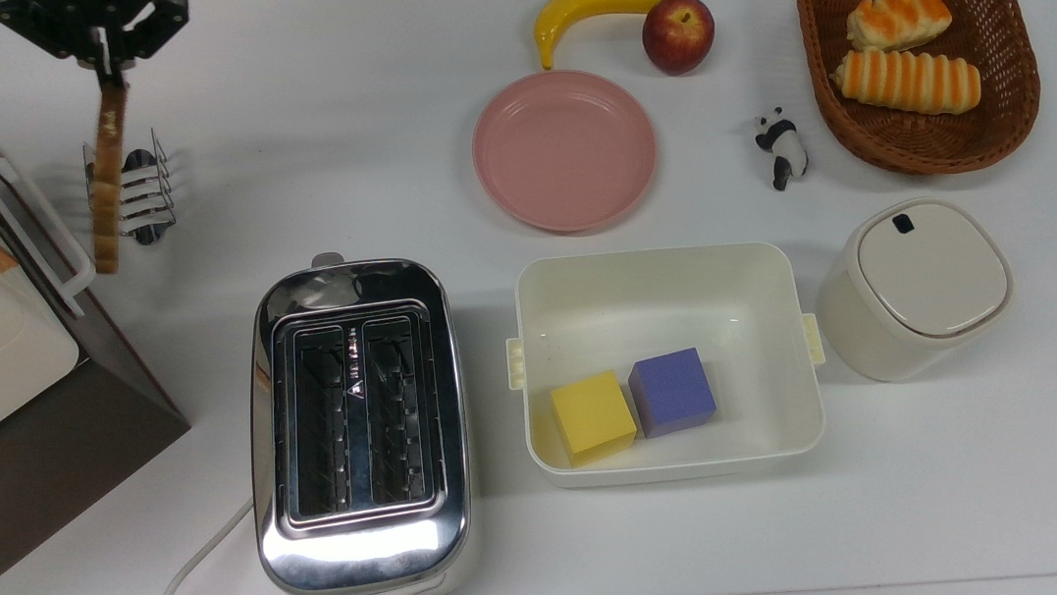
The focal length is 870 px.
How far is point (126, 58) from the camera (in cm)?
67.0
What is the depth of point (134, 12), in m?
0.636
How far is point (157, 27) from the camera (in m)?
0.653
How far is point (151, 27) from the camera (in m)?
0.659
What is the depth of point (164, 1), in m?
0.642
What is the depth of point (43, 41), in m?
0.638
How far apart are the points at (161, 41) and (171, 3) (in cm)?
3.5
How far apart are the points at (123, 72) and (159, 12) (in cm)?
7.4
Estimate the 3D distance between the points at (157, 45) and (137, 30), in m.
0.022
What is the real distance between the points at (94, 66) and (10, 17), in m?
0.070
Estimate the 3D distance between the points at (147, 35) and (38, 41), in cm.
7.3
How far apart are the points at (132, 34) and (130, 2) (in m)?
0.051
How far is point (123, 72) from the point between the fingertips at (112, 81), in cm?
2.3
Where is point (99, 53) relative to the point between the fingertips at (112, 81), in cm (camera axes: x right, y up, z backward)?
0.5, 1.7, 2.8
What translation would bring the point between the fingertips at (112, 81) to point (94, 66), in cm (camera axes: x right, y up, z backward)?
0.4, 0.6, 3.3
